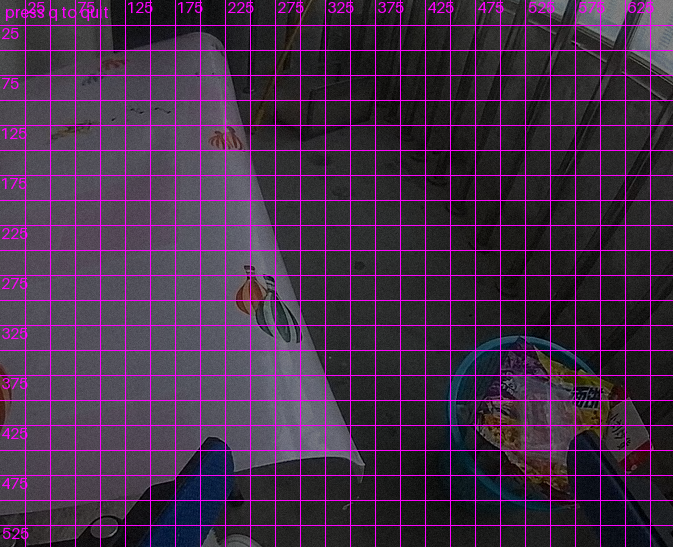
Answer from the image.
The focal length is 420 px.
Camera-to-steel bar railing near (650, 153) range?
about 48.7 cm

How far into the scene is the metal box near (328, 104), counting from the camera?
about 135.4 cm

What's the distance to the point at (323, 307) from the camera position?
about 84.9 cm

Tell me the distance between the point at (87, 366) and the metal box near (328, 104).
about 133.0 cm

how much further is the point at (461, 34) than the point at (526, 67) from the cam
about 21.4 cm

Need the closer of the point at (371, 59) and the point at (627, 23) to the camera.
the point at (627, 23)

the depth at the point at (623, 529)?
about 5.7 cm

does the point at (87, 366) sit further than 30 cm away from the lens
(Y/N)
N

